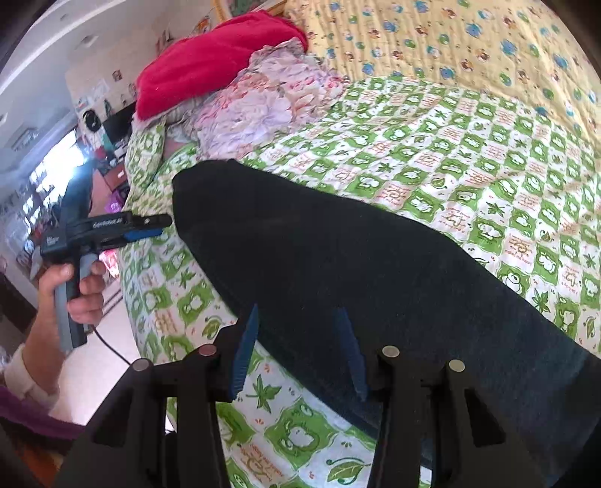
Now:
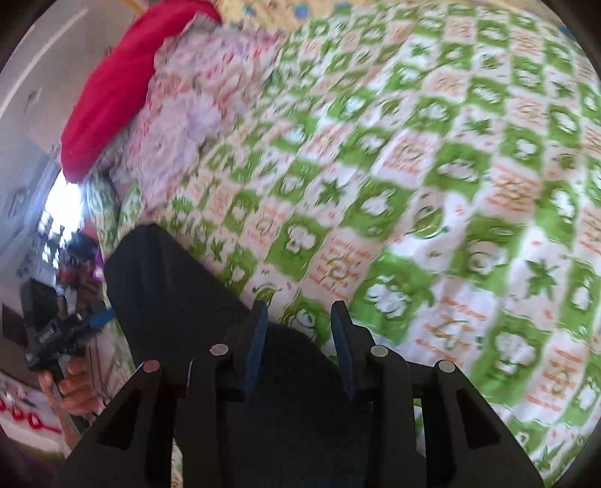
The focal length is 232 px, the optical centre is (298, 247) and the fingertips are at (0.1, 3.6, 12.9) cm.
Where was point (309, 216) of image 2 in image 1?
[373, 174]
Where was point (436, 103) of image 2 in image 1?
[442, 142]
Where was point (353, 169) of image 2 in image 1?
[398, 161]
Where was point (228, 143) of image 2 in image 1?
[301, 136]
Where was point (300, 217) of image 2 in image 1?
[368, 174]
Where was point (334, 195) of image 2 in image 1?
[387, 169]
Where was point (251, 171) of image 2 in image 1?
[329, 151]
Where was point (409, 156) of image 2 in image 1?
[428, 160]
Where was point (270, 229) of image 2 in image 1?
[347, 177]
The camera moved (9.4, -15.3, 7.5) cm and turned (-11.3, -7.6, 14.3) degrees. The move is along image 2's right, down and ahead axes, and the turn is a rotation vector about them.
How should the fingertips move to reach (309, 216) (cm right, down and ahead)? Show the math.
Same point in image 1: (373, 174)
Lens distortion: too large to triangulate
Depth by eye ≈ 17.3 cm
Right of the camera = (x - centre x) × depth / focal length = (309 - 298) × 17.3 / 232 = 0.8 cm
Down from the camera = (y - centre y) × depth / focal length = (216 - 247) × 17.3 / 232 = -2.3 cm
From the fingertips = (right, down, depth) - fingertips = (0.8, -2.3, 17.3) - (0.1, 3.6, 12.9) = (0.7, -5.9, 4.4) cm
Would the fingertips close on that exact spot? no
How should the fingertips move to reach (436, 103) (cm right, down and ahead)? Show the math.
Same point in image 1: (442, 142)
Lens distortion: too large to triangulate
Depth by eye ≈ 14.0 cm
Right of the camera ≈ 11.5 cm
Down from the camera ≈ -12.0 cm
From the fingertips = (right, down, depth) - fingertips = (11.5, -12.0, 14.0) - (0.1, 3.6, 12.9) = (11.4, -15.6, 1.1) cm
Would the fingertips close on that exact spot? no
